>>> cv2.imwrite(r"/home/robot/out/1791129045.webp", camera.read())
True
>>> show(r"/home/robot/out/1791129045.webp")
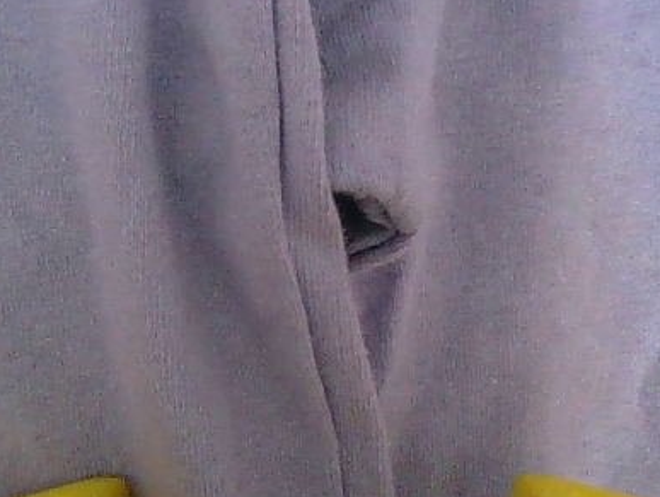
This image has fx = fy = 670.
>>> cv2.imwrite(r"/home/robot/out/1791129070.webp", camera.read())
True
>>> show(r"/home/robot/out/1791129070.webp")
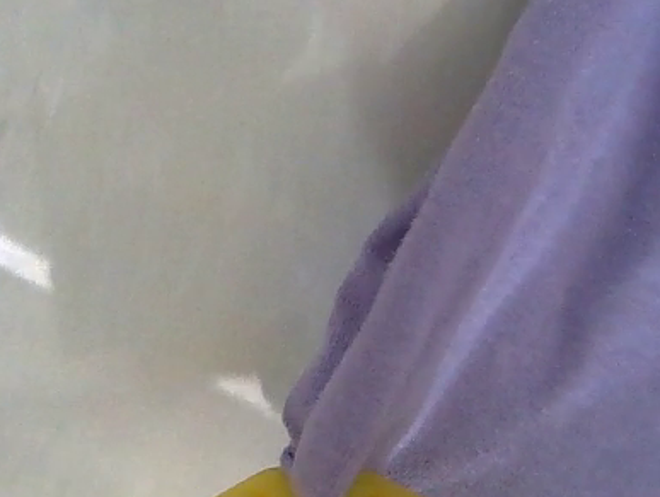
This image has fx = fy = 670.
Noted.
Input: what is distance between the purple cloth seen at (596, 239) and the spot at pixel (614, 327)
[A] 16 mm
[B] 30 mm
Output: A
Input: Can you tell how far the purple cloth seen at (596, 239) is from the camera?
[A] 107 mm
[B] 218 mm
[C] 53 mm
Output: A
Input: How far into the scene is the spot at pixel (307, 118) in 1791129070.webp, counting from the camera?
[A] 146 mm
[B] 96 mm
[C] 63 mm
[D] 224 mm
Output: B
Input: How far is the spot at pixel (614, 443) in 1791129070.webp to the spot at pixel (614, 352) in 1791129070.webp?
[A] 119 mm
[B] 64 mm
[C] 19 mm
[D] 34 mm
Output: C
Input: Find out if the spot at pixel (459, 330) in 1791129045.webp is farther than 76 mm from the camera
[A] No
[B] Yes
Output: B
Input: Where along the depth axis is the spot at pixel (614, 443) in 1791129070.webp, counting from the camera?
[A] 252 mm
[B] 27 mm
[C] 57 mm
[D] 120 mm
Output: D
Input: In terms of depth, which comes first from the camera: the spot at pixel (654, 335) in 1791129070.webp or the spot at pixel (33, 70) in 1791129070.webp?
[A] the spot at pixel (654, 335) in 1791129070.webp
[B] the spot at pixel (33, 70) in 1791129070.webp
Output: B
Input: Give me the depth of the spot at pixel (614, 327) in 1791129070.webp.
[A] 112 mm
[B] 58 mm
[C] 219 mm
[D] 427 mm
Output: A
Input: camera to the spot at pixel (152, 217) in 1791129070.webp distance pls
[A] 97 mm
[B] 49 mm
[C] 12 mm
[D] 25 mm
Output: A
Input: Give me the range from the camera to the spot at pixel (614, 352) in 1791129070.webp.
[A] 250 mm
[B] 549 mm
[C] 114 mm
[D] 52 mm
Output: C
